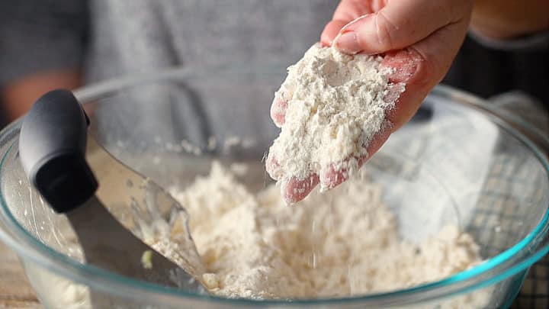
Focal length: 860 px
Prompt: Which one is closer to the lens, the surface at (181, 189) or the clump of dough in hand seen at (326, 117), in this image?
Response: the clump of dough in hand seen at (326, 117)

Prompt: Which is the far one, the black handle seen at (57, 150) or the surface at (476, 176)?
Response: the surface at (476, 176)

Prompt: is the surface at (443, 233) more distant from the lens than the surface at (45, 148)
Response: yes

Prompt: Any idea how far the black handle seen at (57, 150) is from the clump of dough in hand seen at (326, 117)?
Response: about 14.6 cm

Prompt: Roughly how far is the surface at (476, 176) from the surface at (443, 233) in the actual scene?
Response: about 5.2 cm

